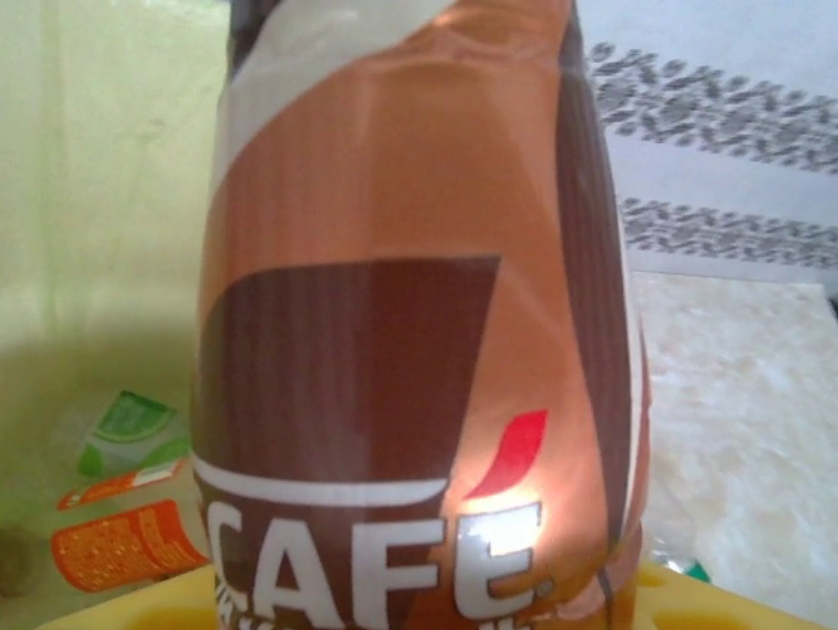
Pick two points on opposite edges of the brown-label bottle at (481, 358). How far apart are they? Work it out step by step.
Actual span ≈ 4.5 cm
Edge pixels: (197, 358), (643, 358)
Span in the image = 643 - 197 = 446 px
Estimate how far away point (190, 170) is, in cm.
25.4
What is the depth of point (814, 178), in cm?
54.9
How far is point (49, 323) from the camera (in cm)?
30.5
